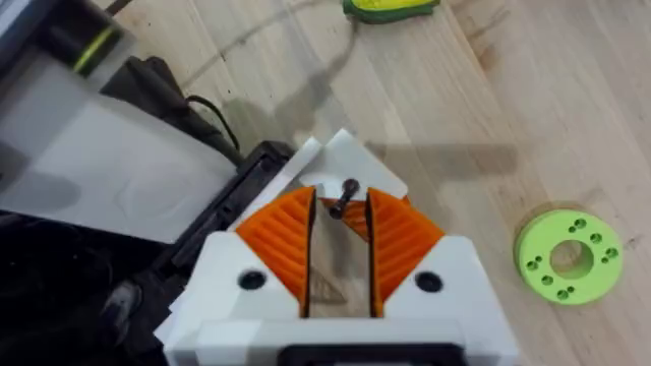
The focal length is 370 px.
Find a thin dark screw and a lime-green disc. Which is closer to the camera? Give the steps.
Thin dark screw: pixel (351, 184), depth ≈ 20.7 cm
Lime-green disc: pixel (575, 286), depth ≈ 33.3 cm
Compare the depths: 20.7 < 33.3
Closer to the camera: thin dark screw
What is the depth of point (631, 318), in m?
0.345
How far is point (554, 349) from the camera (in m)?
0.357
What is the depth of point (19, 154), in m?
0.129
